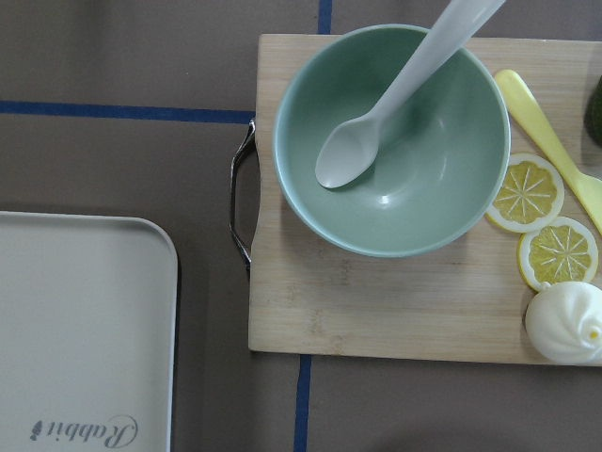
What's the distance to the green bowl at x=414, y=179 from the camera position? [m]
0.303
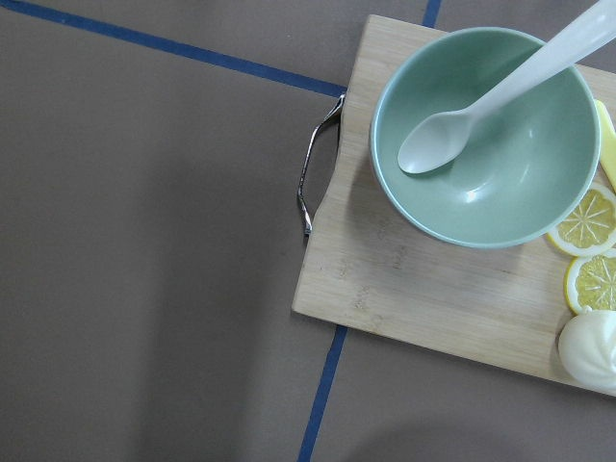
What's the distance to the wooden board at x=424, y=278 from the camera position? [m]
0.345
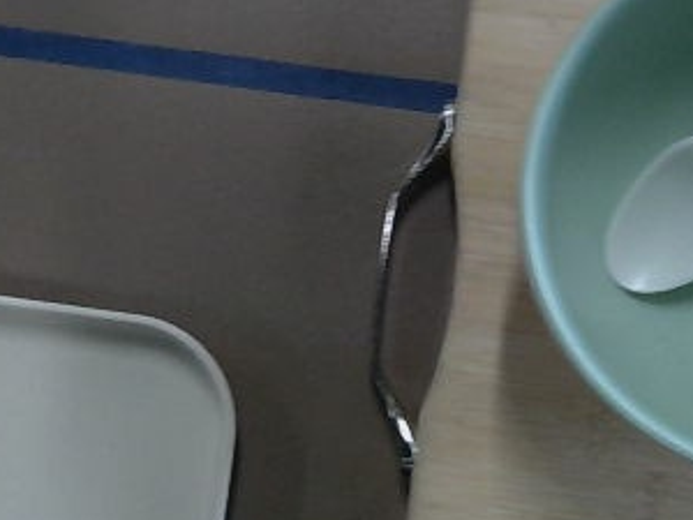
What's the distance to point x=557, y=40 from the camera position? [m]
0.322
